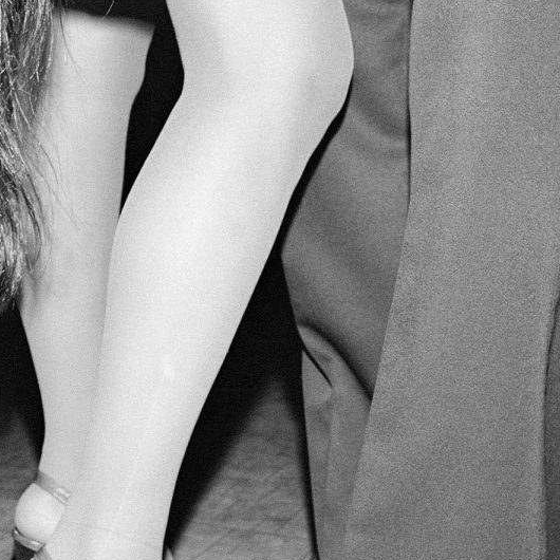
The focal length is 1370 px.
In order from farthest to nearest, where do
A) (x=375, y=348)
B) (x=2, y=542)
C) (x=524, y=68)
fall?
(x=2, y=542), (x=375, y=348), (x=524, y=68)

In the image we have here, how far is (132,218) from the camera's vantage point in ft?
3.62

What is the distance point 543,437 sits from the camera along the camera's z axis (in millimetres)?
1058

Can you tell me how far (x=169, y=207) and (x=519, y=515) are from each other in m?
0.36

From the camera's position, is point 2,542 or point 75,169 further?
point 2,542

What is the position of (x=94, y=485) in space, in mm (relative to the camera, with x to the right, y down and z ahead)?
(-152, 168, 1112)

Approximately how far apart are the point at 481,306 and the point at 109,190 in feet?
1.41

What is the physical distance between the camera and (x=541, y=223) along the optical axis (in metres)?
1.04

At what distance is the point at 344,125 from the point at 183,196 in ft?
0.79

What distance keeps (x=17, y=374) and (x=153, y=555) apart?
55.0 inches

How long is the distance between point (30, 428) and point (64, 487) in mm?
812

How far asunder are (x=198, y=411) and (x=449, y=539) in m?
0.23

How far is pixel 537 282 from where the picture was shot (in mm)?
1043

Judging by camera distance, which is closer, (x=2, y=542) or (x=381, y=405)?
(x=381, y=405)

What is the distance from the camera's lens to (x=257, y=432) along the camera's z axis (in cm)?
210

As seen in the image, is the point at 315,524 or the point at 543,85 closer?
the point at 543,85

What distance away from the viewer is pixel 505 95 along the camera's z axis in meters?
1.04

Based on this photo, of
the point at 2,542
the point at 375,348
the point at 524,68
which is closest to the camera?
the point at 524,68

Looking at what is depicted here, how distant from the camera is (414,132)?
3.55 feet

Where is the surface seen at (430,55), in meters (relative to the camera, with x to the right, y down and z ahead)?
(0.12, -0.17, 1.07)

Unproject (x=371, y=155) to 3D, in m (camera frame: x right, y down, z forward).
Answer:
(0.08, -0.11, 1.26)

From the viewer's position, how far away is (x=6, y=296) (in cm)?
120

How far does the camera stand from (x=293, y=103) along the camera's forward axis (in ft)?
3.61
